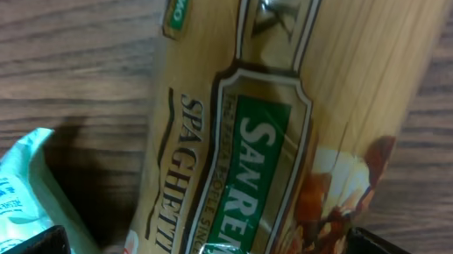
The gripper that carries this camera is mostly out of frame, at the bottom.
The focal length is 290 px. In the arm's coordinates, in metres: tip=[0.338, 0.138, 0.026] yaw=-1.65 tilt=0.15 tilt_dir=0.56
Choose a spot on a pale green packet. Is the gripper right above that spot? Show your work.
Pale green packet: at (14, 204)
Spot straight below the gripper: (205, 242)
Error right in the picture: about -0.070 m
Error up in the picture: about 0.007 m
Picture right, in the arm's axes = (cos(yaw), sin(yaw)) = (cos(-1.65), sin(-1.65)) = (-0.079, -0.997)
Picture up, in the arm's axes = (-sin(yaw), cos(yaw)) = (0.997, -0.079)
Move = error right * picture right + error up * picture up = -0.070 * (-0.079, -0.997) + 0.007 * (0.997, -0.079) = (0.013, 0.069) m
Goal = tip + move = (0.338, 0.138) + (0.013, 0.069) = (0.351, 0.207) m
Distance to move = sqrt(0.013^2 + 0.069^2) = 0.070 m
Lined up (within 0.02 m)? 0.070 >= 0.02, so no
